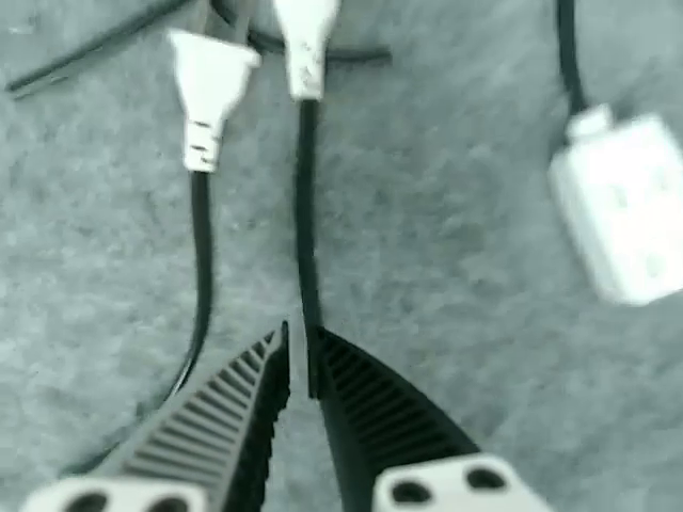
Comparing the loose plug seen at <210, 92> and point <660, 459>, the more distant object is point <660, 459>.
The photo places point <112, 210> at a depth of 13.2 cm.
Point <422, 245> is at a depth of 13.3 cm.
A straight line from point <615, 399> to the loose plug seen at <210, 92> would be 14.2 cm long.
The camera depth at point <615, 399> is 14.2 cm.
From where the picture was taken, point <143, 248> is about 13.3 cm away.
